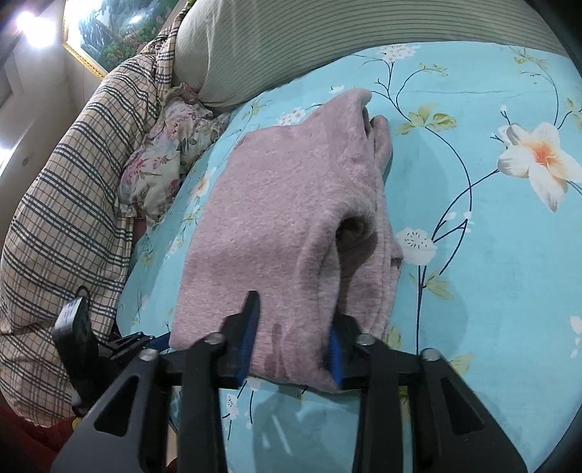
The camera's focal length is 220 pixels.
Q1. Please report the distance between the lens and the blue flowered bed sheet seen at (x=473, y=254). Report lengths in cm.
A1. 11.9 centimetres

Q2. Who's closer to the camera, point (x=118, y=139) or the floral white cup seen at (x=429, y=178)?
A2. I don't see a floral white cup.

